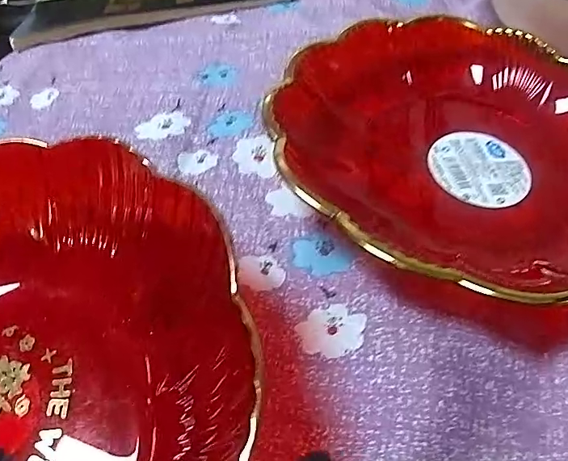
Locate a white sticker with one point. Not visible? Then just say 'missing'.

(469, 157)

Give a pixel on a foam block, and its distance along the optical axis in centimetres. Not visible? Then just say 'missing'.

missing

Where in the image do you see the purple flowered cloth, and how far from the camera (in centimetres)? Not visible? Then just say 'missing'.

(522, 423), 12.1 centimeters

